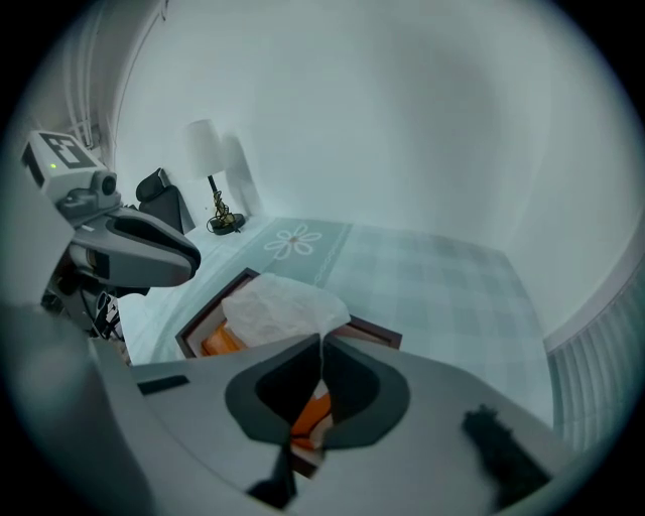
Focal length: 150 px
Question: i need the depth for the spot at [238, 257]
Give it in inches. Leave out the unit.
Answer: 15.0

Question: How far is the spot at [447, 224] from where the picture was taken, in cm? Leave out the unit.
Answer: 34.6

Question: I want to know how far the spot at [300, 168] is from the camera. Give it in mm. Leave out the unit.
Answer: 406

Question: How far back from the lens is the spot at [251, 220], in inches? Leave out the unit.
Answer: 21.9

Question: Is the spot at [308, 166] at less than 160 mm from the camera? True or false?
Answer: False

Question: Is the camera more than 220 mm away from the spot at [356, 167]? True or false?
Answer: True

